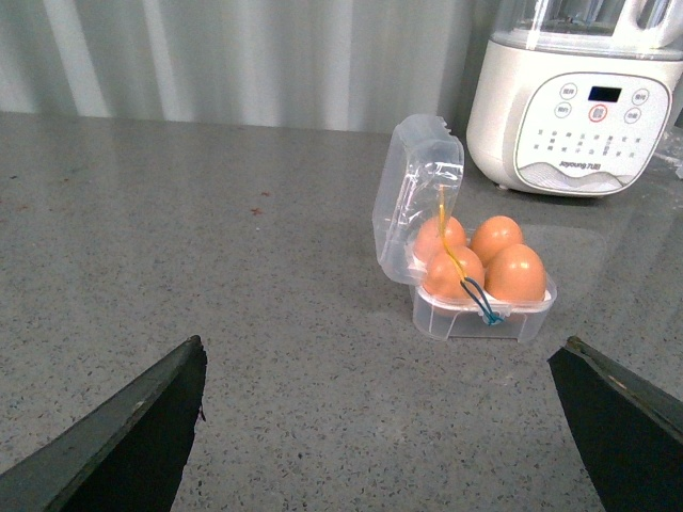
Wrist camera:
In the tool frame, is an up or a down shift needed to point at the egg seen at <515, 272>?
down
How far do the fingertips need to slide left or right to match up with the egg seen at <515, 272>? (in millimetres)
right by 112 mm
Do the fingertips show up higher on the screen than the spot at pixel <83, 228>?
no
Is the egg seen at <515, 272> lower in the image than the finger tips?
no
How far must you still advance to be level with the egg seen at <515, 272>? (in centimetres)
17.2 cm
